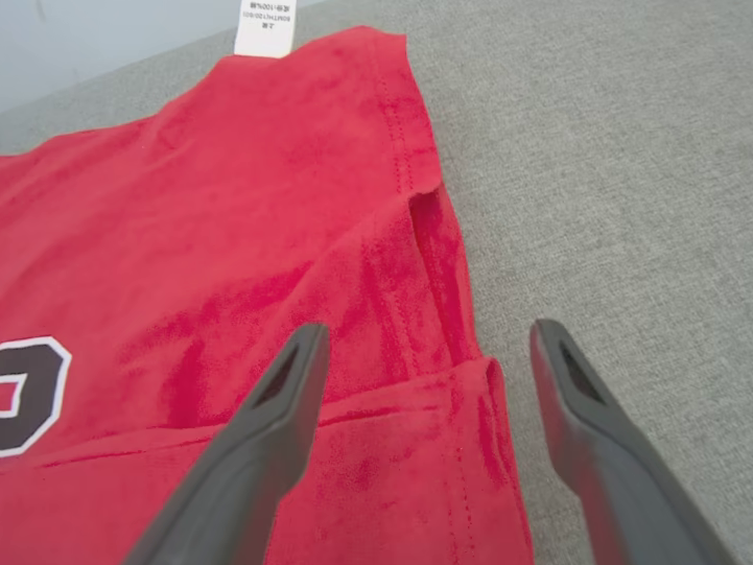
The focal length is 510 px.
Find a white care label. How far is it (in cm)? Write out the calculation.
Location: (263, 40)
Opposite edges: (238, 22), (294, 28)
Size in the image = √((294 - 238)² + (28 - 22)²) = 56 px
Actual size ≈ 2.6 cm
Distance from the camera = focal length · actual size / size in the image = 510 · 2.6 / 56 = 23.7 cm
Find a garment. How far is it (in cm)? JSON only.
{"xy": [64, 292], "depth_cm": 20.4}
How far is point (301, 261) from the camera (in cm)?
19.0
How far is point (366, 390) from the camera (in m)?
0.162
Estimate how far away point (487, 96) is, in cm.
22.9
